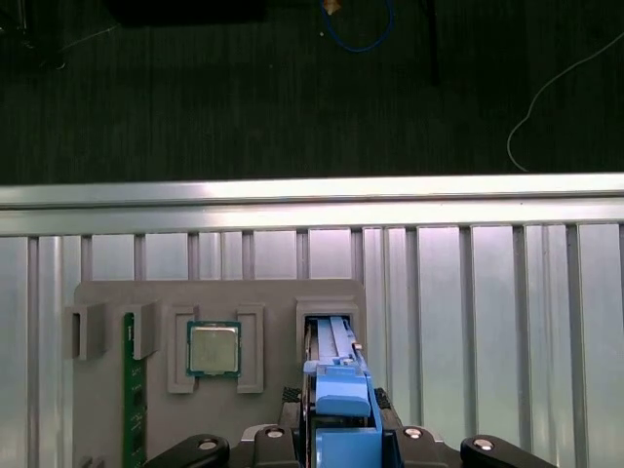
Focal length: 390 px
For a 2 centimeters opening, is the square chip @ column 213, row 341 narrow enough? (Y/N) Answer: N.
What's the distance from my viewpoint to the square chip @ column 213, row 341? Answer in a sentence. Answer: The square chip @ column 213, row 341 sits 0.260 meters from the camera.
